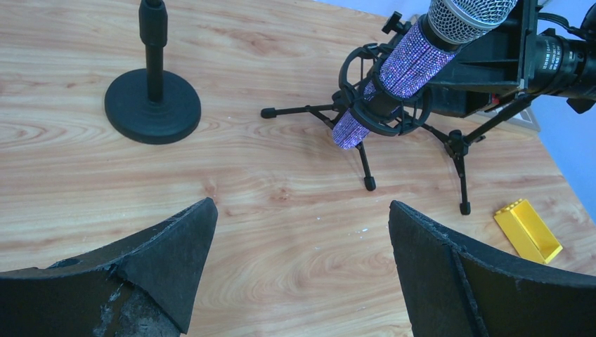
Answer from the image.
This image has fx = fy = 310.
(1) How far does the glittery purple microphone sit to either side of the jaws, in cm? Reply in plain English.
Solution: That's 8.7 centimeters right.
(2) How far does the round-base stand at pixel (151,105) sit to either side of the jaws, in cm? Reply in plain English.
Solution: That's 18.3 centimeters left.
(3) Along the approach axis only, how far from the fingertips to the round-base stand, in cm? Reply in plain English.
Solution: Something like 21.1 centimeters.
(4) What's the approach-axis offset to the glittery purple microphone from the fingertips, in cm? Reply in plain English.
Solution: That'd be 14.4 centimeters.
